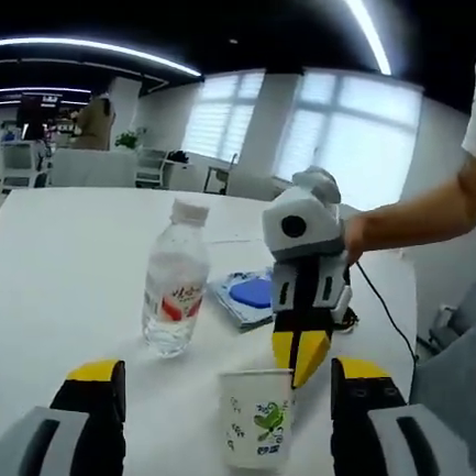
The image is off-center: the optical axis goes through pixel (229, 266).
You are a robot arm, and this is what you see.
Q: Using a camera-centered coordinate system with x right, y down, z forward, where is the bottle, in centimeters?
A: -4.8, 2.1, 20.3
